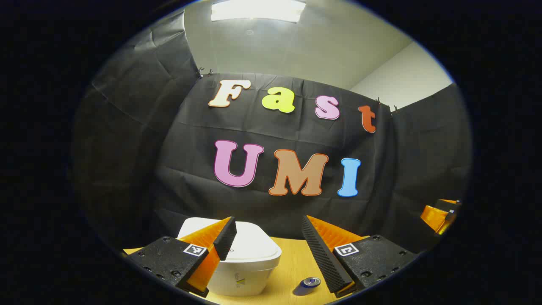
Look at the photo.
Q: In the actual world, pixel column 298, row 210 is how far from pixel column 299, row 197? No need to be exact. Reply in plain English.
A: Around 99 millimetres, point to point.
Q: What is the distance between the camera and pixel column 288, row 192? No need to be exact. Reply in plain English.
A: Somewhere near 710 millimetres.
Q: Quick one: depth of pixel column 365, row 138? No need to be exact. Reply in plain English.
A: That's 753 millimetres.
